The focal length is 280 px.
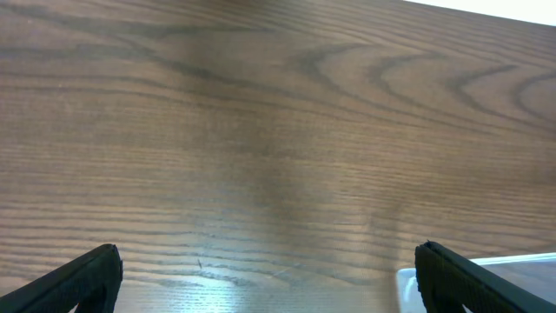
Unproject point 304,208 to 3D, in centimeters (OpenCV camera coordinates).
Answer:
(2.8, 5.8, 32.3)

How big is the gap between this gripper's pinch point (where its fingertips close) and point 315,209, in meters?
0.235

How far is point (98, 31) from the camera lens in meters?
0.298

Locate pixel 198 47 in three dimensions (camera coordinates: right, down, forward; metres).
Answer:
(-0.091, -0.123, 0.314)

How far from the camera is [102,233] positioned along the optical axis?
28.6cm

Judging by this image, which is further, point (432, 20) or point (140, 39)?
point (432, 20)

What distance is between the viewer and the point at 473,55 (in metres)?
0.374

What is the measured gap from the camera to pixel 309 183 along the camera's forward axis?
326 millimetres

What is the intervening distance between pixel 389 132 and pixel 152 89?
0.916 feet

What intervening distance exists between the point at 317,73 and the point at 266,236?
0.198m

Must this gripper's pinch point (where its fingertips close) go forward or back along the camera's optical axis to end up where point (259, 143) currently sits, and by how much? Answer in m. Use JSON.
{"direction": "forward", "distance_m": 0.224}

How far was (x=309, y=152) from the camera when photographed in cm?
32.8

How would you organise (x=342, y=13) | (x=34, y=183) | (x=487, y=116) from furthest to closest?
(x=487, y=116), (x=342, y=13), (x=34, y=183)

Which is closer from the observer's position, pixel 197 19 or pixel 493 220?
pixel 197 19

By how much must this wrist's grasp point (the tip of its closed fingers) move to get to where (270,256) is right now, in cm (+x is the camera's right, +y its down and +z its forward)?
(-1.0, 7.7, 21.8)

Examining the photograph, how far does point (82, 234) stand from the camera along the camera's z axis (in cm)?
28.3

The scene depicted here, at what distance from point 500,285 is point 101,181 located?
32.6 cm

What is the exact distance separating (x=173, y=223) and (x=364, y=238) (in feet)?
0.713

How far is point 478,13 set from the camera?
1.243 ft

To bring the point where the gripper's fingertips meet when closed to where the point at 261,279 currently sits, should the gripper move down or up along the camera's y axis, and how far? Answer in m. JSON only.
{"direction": "down", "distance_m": 0.101}

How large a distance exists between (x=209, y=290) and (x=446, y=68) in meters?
0.397

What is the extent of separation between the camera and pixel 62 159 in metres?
0.284

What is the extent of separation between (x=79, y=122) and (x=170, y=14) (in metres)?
0.151

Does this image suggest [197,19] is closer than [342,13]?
Yes

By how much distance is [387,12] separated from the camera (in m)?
0.357

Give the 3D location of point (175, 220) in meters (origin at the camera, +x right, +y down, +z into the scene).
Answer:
(-0.111, 0.067, 0.299)

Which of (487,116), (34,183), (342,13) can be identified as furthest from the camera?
(487,116)
